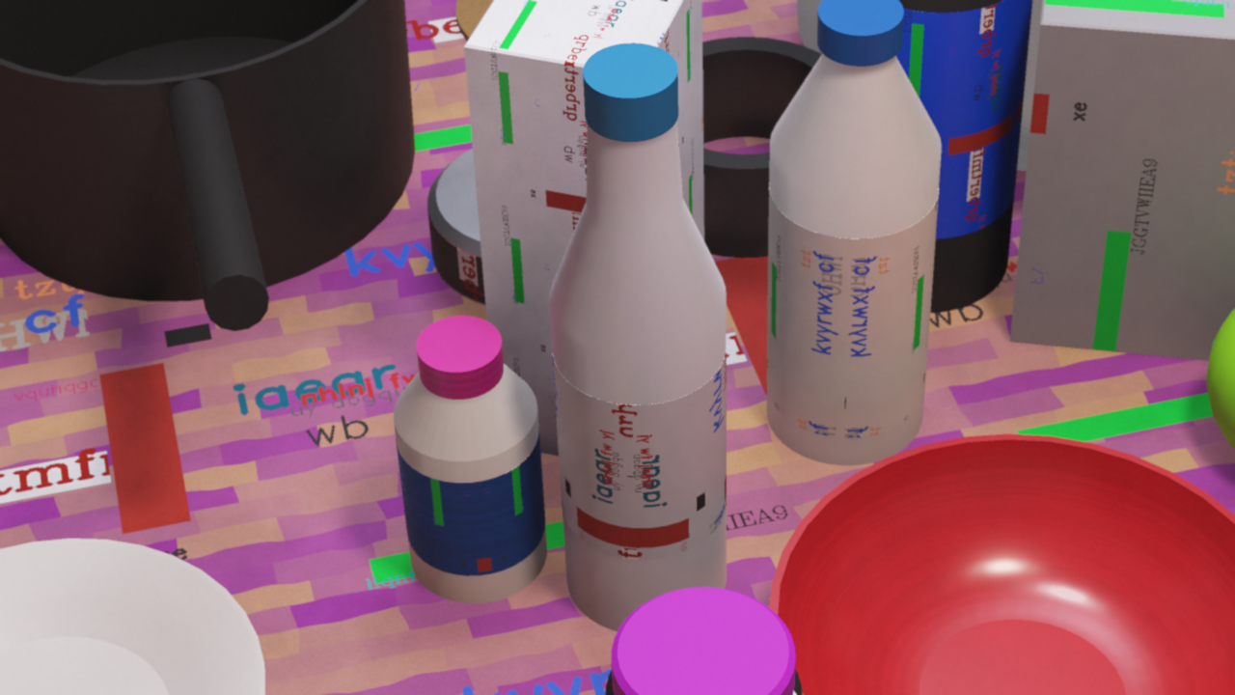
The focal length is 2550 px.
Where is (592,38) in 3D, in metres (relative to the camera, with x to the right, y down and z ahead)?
(-0.009, -0.107, 0.884)

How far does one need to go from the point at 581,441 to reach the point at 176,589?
0.169m

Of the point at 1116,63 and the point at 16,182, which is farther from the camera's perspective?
the point at 16,182

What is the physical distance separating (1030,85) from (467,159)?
0.886ft

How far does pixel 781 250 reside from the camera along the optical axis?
0.945 meters

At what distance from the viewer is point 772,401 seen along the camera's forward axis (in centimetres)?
100.2

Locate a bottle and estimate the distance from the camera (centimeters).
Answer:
[638,356], 84.2 centimeters

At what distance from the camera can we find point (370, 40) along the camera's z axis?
1.057 metres

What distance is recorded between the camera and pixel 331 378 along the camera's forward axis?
1.043 m

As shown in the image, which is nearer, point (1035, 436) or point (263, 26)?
point (1035, 436)

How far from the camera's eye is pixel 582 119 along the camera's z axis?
0.888 m

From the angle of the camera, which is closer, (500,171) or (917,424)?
(500,171)

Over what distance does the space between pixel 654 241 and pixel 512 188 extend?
107 mm

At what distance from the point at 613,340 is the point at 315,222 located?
276mm

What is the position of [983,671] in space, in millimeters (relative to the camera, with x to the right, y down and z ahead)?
(131, 116, 910)

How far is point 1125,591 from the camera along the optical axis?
0.927m

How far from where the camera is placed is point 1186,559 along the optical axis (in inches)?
36.14

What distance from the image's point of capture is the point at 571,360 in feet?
2.811
